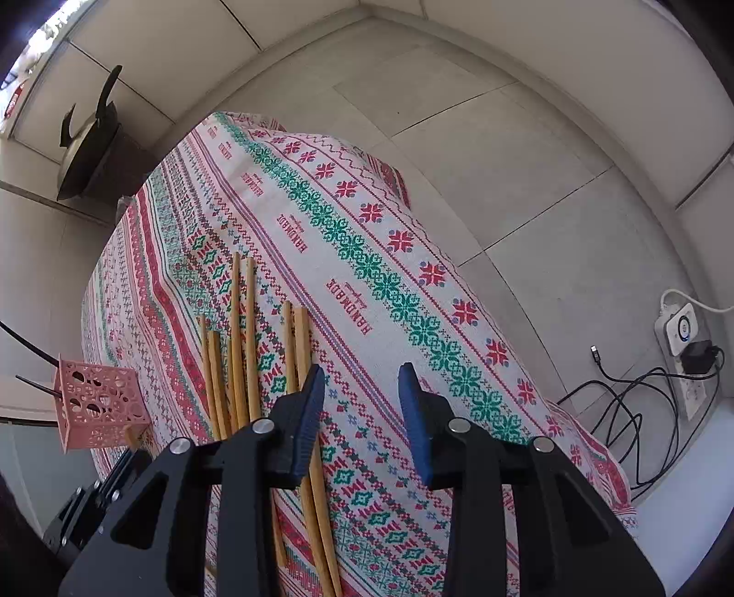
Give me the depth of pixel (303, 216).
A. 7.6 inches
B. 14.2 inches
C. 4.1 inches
A. 7.6 inches
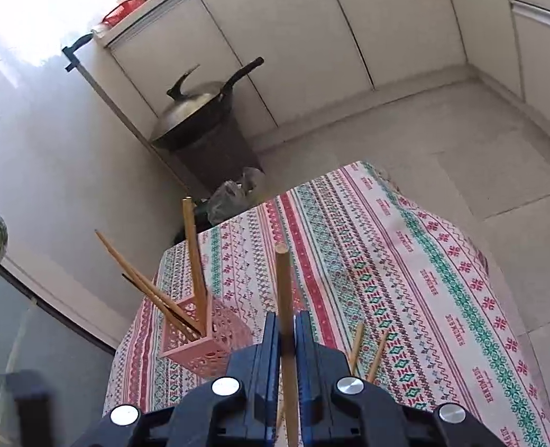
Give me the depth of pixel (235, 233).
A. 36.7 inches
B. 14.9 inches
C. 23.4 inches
C. 23.4 inches
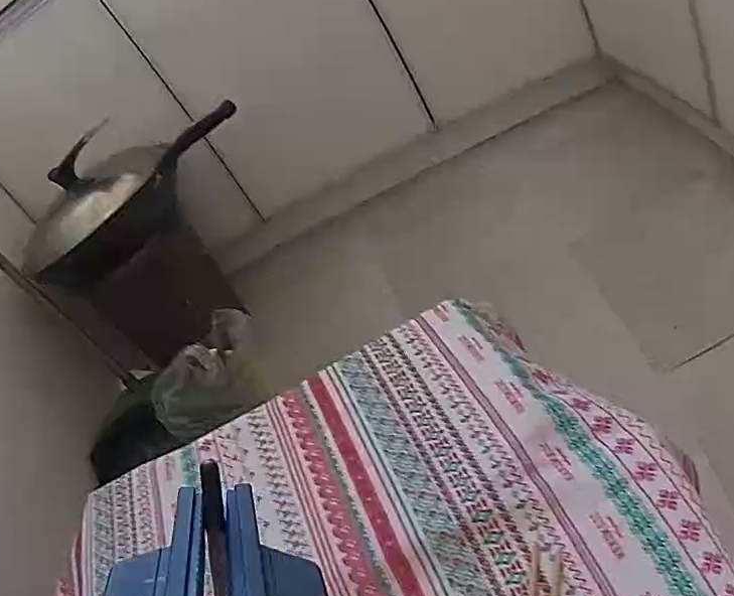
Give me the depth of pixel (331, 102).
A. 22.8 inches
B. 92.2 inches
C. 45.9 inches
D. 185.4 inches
C. 45.9 inches
